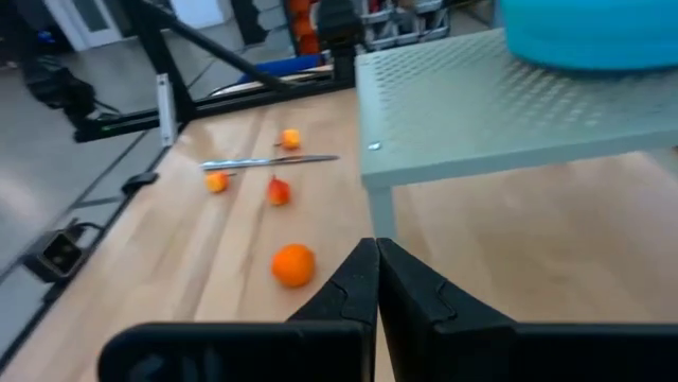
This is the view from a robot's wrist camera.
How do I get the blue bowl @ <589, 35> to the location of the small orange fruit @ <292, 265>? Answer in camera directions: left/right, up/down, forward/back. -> 19.7 cm left, 16.4 cm down, 11.7 cm forward
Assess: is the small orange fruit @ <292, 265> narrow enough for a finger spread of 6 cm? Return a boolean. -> True
